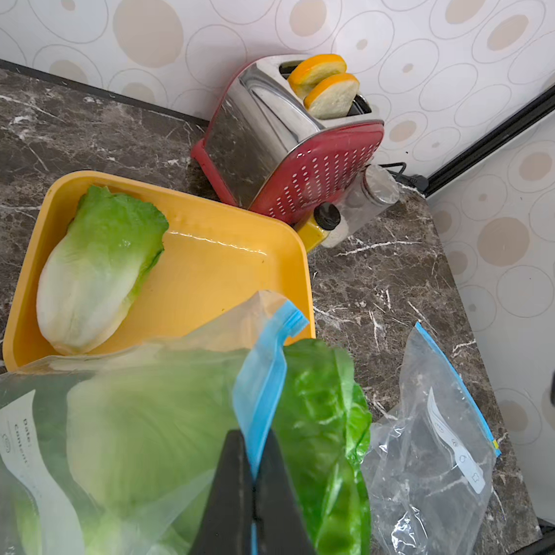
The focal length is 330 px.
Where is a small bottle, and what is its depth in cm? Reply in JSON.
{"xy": [371, 193], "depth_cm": 50.7}
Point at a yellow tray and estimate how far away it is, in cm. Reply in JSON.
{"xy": [234, 252], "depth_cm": 53.0}
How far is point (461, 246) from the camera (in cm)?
82.8
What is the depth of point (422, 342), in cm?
63.6
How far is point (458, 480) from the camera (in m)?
0.549
